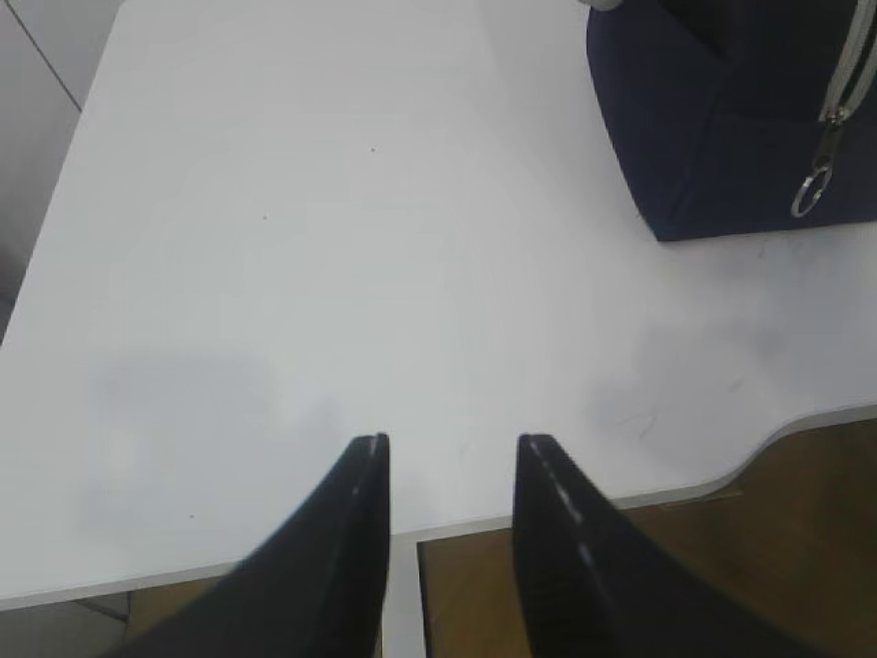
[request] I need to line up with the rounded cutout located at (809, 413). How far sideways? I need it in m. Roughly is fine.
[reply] Just about 0.18 meters right.
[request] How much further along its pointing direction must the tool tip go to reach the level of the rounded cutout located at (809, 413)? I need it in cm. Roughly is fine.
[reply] Roughly 20 centimeters ahead of the tips.
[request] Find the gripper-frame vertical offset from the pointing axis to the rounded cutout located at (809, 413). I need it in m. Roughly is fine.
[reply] Move 0.09 meters down.
